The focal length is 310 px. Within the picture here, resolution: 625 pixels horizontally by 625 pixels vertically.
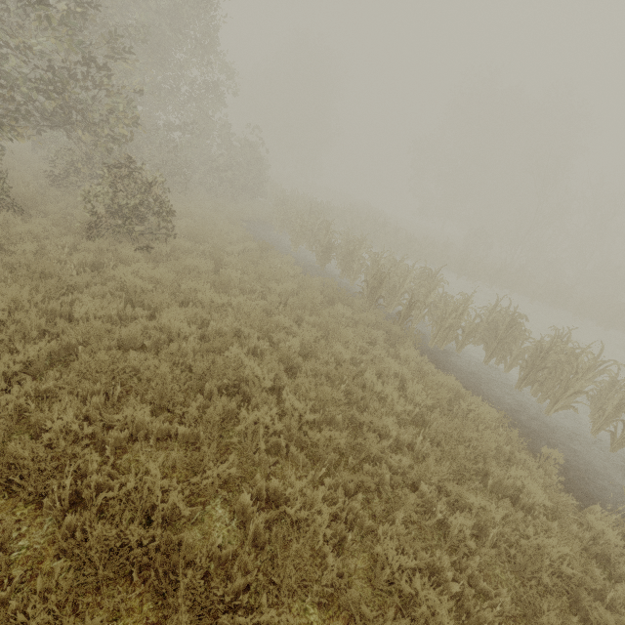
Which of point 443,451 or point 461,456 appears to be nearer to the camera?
point 461,456

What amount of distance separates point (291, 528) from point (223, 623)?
3.57ft

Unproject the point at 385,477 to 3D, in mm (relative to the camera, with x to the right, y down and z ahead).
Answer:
(1029, 2328, 4422)

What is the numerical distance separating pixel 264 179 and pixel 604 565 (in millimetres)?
23570

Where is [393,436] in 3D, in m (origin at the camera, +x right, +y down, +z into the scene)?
(1.30, 2.00, 5.06)

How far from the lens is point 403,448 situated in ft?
17.1

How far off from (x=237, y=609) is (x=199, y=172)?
20.3 metres

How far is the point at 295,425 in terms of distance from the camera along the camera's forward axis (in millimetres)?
4641

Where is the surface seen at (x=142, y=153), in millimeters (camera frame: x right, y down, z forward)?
(-8751, -8149, 16047)

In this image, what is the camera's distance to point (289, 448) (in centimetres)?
456

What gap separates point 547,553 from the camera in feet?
12.6

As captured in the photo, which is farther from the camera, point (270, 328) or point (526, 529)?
point (270, 328)

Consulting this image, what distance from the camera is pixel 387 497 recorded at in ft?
14.4

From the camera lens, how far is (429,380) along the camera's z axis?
6699mm

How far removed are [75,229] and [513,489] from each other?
11.1m

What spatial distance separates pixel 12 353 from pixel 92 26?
12.2m

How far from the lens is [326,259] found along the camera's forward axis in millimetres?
13102

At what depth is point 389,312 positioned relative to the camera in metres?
11.2

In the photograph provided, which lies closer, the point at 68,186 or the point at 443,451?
the point at 443,451

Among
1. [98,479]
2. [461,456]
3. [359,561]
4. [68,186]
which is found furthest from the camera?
[68,186]

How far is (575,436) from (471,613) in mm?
6299

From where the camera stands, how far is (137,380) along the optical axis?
454 cm

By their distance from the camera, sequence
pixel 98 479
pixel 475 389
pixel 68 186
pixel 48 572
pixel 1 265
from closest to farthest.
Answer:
pixel 48 572 < pixel 98 479 < pixel 1 265 < pixel 475 389 < pixel 68 186
